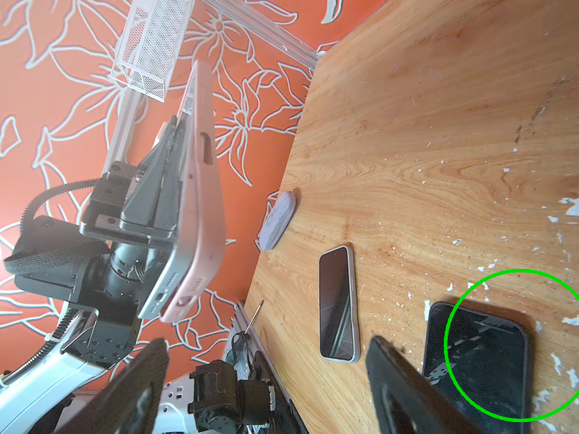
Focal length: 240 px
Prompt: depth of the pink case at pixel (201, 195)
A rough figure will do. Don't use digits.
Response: nine centimetres

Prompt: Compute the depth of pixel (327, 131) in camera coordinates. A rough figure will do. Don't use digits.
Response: fifty-five centimetres

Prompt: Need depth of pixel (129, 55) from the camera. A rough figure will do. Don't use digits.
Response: forty-four centimetres

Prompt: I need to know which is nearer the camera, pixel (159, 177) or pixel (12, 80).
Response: pixel (159, 177)

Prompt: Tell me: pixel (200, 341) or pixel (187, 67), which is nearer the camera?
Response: pixel (187, 67)

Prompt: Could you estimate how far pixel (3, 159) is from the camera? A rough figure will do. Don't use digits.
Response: forty-seven centimetres

